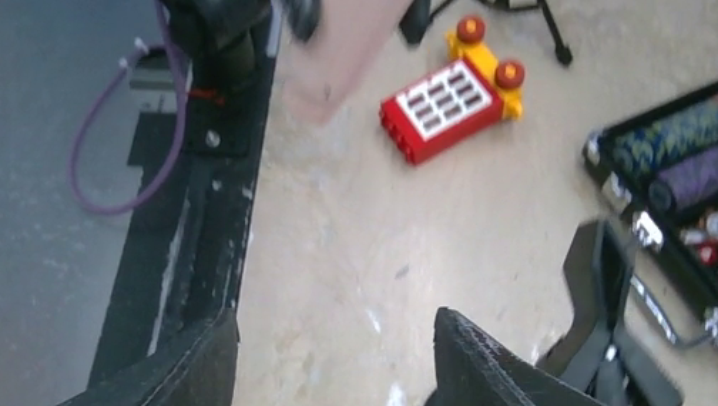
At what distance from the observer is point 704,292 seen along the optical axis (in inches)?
19.51

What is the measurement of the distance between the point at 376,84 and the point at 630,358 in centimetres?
46.2

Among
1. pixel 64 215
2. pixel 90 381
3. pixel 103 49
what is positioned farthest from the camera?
pixel 103 49

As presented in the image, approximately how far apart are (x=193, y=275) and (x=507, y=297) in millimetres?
276

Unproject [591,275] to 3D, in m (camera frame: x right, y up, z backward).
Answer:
(0.090, -0.029, -0.242)

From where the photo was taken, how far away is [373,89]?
64.6cm

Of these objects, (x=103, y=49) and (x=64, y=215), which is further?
(x=103, y=49)

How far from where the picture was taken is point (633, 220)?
539 millimetres

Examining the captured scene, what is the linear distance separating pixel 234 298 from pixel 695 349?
388mm

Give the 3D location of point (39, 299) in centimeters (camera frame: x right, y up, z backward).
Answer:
(-28.1, -8.5, -52.6)

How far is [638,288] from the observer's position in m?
0.528

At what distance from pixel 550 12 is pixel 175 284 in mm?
448

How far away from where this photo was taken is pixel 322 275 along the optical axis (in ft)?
1.784

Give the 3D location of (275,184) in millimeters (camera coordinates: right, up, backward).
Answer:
(-80, 17, -591)

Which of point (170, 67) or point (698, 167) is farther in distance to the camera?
point (170, 67)

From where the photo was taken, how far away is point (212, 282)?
53.8cm

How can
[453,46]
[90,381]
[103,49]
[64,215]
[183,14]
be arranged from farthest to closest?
[103,49] > [453,46] > [64,215] > [183,14] > [90,381]

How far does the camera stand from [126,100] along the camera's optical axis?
24.91 inches

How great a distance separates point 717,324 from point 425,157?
27.9 centimetres

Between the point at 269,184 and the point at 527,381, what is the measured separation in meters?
0.513

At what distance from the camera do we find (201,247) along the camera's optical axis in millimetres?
554

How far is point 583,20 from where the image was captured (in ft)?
2.257

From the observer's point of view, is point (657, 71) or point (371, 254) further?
point (657, 71)
